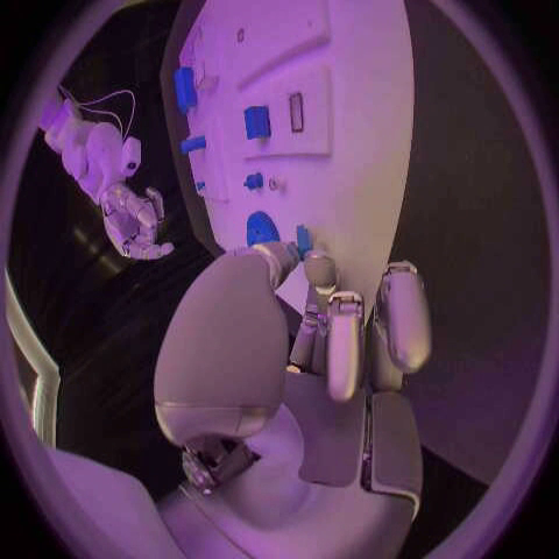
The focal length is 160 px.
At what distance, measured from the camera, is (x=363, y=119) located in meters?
0.07

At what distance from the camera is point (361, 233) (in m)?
0.11

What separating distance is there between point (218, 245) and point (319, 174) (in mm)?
364

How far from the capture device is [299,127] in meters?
0.10

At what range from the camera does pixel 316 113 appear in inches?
3.33

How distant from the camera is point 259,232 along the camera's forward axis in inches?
7.59

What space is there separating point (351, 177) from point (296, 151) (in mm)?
46

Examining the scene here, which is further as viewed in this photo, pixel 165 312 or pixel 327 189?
pixel 165 312

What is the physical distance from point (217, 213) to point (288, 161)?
240mm

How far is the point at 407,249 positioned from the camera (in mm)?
88

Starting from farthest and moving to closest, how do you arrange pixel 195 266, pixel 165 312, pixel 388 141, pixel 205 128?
pixel 195 266 → pixel 165 312 → pixel 205 128 → pixel 388 141

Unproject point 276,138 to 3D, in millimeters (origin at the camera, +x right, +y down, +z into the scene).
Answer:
(-4, -97, 117)

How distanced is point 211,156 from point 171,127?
1.254 feet

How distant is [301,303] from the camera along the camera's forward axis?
212mm

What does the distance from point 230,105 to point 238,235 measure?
17.7cm

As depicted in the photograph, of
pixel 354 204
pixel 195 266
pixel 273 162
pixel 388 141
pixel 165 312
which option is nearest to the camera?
pixel 388 141

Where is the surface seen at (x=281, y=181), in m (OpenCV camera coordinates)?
(0.000, -0.077, 0.146)

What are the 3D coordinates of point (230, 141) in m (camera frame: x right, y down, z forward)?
(-0.067, -0.142, 0.169)

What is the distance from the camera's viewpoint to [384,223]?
92 mm

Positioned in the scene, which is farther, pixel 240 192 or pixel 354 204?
pixel 240 192

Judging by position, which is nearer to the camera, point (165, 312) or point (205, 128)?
point (205, 128)

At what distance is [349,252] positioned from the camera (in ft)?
0.41

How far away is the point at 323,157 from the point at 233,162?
0.14 meters
